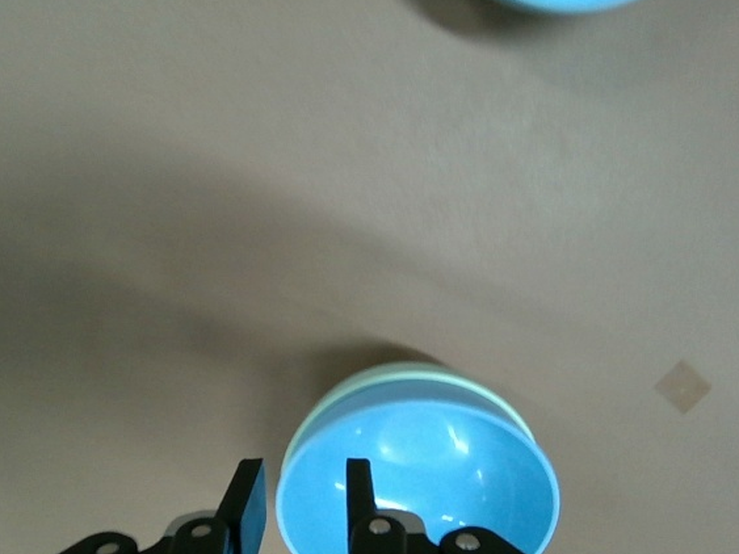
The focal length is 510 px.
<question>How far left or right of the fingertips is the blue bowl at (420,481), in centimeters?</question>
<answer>Right 5.9 cm.</answer>
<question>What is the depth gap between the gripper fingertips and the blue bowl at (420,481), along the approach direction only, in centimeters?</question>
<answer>13.0 cm.</answer>
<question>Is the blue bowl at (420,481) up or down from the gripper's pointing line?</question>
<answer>Down.</answer>
